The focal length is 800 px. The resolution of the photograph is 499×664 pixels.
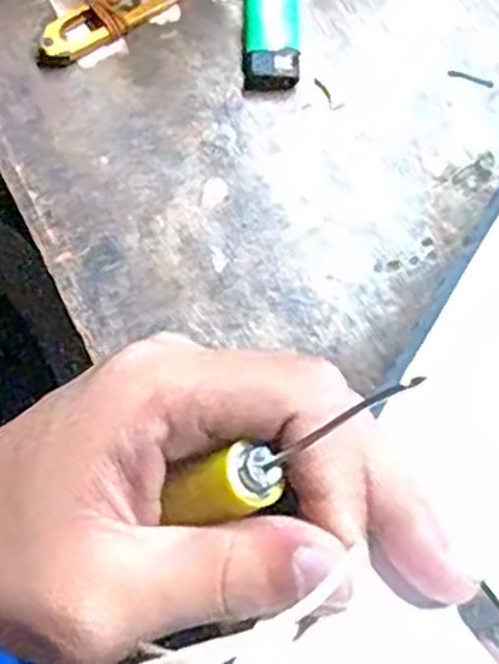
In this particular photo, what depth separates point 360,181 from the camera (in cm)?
33.6

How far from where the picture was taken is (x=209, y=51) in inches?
13.58

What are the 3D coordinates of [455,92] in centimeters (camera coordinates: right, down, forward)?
(9.1, -10.5, 34.5)

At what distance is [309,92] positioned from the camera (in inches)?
13.43

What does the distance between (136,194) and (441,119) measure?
0.14m

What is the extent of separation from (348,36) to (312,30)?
0.055 ft

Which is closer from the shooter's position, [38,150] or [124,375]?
[124,375]

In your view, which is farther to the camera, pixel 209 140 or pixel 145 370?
pixel 209 140

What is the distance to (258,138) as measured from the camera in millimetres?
337

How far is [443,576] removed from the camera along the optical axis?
0.19 metres

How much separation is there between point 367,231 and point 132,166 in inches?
4.04

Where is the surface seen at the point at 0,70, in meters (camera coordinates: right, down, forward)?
(-0.110, -0.115, 0.337)

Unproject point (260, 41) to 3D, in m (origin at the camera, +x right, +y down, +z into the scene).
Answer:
(0.005, -0.127, 0.338)

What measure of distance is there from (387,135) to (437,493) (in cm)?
17.3

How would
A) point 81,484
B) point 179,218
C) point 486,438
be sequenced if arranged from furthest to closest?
point 179,218 → point 486,438 → point 81,484

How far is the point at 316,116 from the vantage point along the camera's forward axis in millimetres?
340

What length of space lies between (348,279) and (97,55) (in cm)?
14.8

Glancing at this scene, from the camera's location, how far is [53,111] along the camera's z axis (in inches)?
13.18

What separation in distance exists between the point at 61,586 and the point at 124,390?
0.149 feet

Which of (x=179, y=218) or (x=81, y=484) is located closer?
(x=81, y=484)

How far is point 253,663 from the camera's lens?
0.19 meters

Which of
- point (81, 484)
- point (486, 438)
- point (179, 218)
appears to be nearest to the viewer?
point (81, 484)

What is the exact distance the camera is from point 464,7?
354mm
